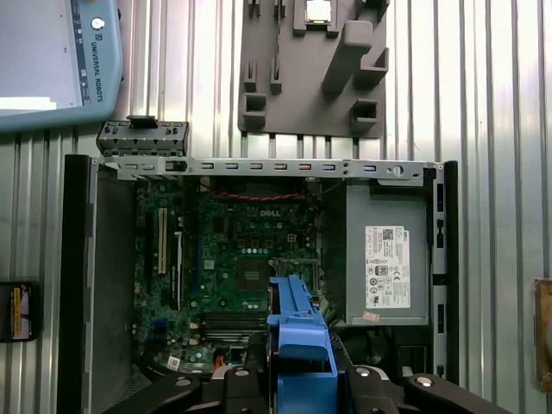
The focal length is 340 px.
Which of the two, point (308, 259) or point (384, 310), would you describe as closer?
point (384, 310)

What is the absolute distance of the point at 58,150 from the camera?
47.3 cm

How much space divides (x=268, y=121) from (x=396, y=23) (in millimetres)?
240

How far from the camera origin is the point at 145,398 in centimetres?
9.3

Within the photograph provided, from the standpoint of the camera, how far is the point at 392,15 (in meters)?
0.496

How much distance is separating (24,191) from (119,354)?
264mm

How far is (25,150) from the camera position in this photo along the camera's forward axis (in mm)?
472

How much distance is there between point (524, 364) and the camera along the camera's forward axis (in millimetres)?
478

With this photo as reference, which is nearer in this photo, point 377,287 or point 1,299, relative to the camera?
point 377,287

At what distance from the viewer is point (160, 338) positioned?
17.66 inches

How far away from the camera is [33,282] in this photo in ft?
1.498

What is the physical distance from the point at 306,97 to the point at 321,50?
0.071 meters

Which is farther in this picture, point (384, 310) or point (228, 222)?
point (228, 222)

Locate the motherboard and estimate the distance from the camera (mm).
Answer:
(242, 260), 456 mm

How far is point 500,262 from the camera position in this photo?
483mm

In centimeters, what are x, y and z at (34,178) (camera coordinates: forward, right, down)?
(47.1, -33.8, -4.6)

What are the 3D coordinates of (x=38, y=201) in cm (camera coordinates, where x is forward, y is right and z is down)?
(47.0, -33.1, -1.3)

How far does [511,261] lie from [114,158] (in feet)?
1.732
